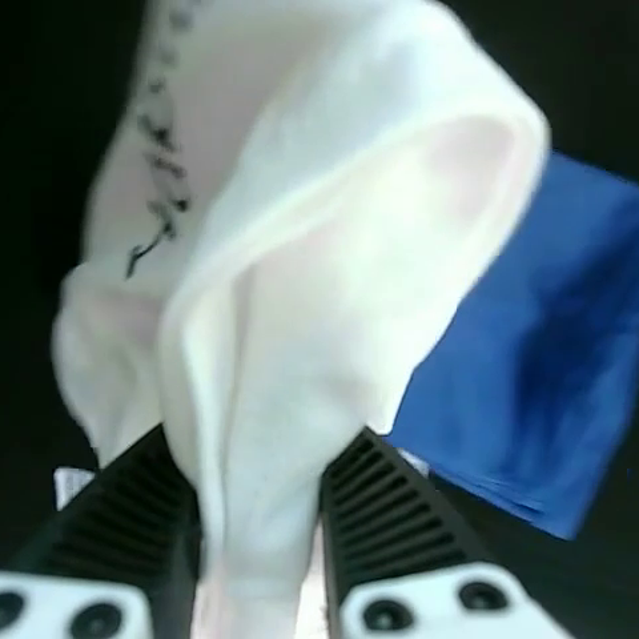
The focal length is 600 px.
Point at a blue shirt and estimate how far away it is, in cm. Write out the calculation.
Pixel: (553, 386)
Endpoints: (476, 494), (625, 180)
Size in the image = sqrt((625 - 476)^2 + (494 - 180)^2) = 348 px
True size: about 16.4 cm
Depth = focal length * true size / size in the image = 600 * 16.4 / 348 = 28.3 cm
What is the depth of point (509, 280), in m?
0.28
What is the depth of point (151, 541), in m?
0.09
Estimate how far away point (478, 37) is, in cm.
28.0
